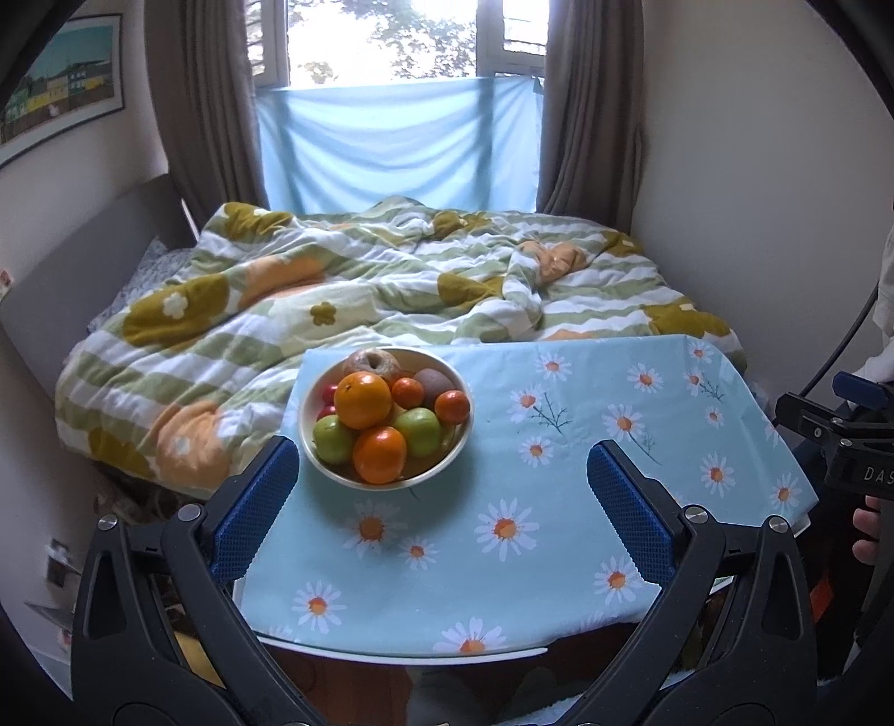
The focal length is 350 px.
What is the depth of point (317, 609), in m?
0.23
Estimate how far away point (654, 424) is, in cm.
38.6
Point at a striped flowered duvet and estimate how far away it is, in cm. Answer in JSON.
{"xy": [181, 386], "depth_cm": 63.2}
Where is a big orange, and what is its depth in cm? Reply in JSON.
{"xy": [361, 394], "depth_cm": 31.6}
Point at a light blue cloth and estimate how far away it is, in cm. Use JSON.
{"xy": [547, 583], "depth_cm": 25.5}
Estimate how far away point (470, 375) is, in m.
0.46
